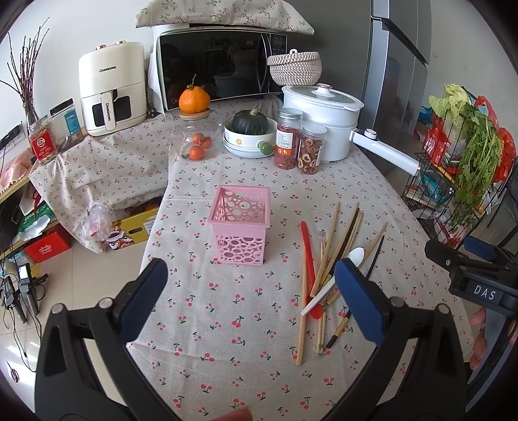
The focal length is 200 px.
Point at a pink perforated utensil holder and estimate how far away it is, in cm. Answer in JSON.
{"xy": [240, 211], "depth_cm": 31.2}
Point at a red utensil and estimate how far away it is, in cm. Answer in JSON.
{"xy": [317, 310], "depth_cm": 23.4}
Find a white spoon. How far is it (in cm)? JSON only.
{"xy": [356, 255], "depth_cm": 29.7}
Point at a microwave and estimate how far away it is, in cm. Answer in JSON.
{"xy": [225, 57], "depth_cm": 49.7}
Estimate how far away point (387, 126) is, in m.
0.666
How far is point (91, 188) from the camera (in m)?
0.505
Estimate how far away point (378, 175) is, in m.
0.491
